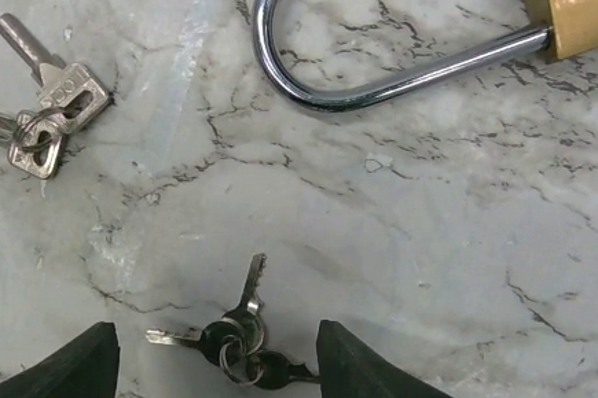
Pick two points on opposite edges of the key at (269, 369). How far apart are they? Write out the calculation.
Real size ≈ 1.9 cm
Opposite edges: (246, 369), (307, 369)
Size in the image = 307 - 246 = 61 px
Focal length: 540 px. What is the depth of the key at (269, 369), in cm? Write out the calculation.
Depth = focal length · real size / size in the image = 540 · 1.9 / 61 = 16.8 cm
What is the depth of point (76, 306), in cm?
17.6
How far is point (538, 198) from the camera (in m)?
0.148
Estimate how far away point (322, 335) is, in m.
0.144
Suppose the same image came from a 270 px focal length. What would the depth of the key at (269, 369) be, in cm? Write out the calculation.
Depth = focal length · real size / size in the image = 270 · 1.9 / 61 = 8.4 cm
